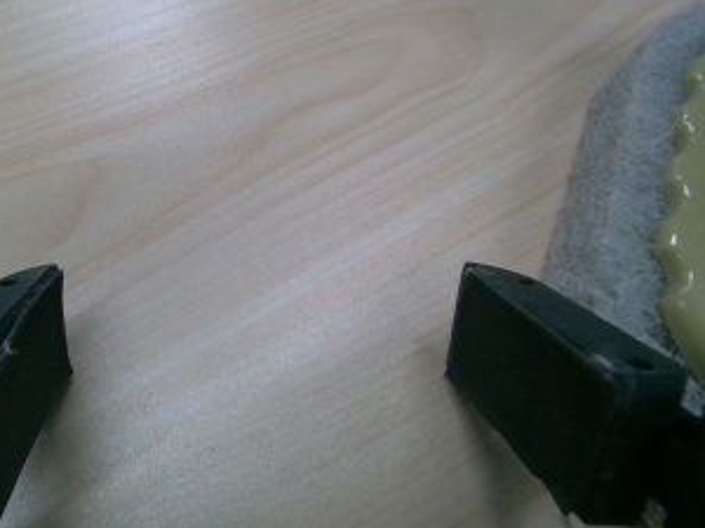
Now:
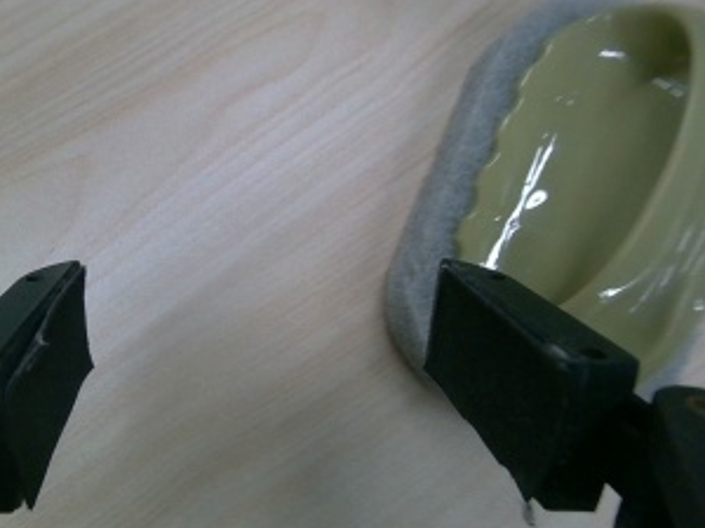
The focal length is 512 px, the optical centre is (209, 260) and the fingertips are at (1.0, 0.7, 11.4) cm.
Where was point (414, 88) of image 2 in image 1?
[522, 115]
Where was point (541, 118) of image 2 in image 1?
out of view
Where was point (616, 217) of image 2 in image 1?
out of view
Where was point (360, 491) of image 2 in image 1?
out of view
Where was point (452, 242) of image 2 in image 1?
[650, 256]
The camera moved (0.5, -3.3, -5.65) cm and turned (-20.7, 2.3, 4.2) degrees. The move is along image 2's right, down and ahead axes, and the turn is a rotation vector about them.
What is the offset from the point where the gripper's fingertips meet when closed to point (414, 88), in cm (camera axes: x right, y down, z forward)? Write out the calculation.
In image 1: (522, 115)
Lens distortion: small
With the camera's turn undone = (522, 115) rotated by (20.7, -2.3, -4.2) degrees = (533, -140)
Parallax in y = -140 - 88 = -228 px
Pixels from centre = -140 - 260 = -400 px
Depth = (focal length * move down - pixels from centre * move ahead) / parallax = (512 * (-3.3) - (-400) * (-5.65)) / (-228) = (-1689.6 - 2260) / (-228) = -3949.6 / (-228) = 17.3 cm
Right of the camera = (x - centre x) * depth / focal length = (414 - 209) * 17.3 / 512 = 6.9 cm
Down from the camera = (y - centre y) * depth / focal length = (88 - 260) * 17.3 / 512 = -5.8 cm
Offset = (right, down, depth) - fingertips = (6.9, -5.8, 17.3) - (1.0, 0.7, 11.4) = (5.9, -6.5, 5.9) cm
Is that point where the fingertips would close? no
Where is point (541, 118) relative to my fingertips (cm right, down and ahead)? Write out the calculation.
In image 1: out of view, so can't triangulate
Estimated depth ≈ 14.5 cm
Right of the camera = (x - centre x) * depth / focal length = (541 - 209) * 14.5 / 512 = 9.4 cm
Down from the camera = (y - centre y) * depth / focal length = (118 - 260) * 14.5 / 512 = -4.0 cm
Offset = (right, down, depth) - fingertips = (9.4, -4.0, 14.5) - (1.0, 0.7, 11.4) = (8.4, -4.7, 3.1) cm
Is that point where the fingertips would close? no
